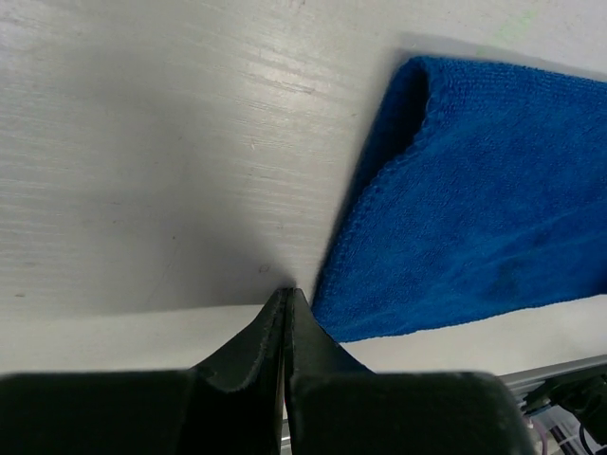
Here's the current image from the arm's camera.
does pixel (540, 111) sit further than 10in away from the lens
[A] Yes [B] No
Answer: [B] No
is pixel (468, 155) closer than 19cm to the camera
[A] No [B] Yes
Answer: [B] Yes
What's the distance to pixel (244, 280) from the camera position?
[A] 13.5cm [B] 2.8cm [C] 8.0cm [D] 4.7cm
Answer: [A] 13.5cm
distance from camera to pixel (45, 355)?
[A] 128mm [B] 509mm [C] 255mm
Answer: [A] 128mm
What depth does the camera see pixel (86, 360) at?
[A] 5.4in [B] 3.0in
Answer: [A] 5.4in
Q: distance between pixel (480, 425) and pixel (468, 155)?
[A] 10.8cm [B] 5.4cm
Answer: [A] 10.8cm
